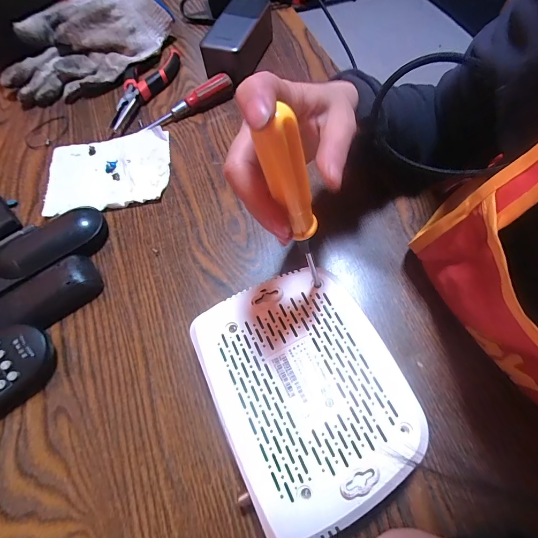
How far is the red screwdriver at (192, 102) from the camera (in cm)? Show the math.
Edge pixels: (142, 130), (231, 79)
True size across the view ≈ 12.4 cm
Apparent size = √((231 - 142)² + (130 - 79)²) = 103 px
Focal length ≈ 330 px
Depth = focal length × true size / apparent size = 330 × 12.4 / 103 = 39.7 cm
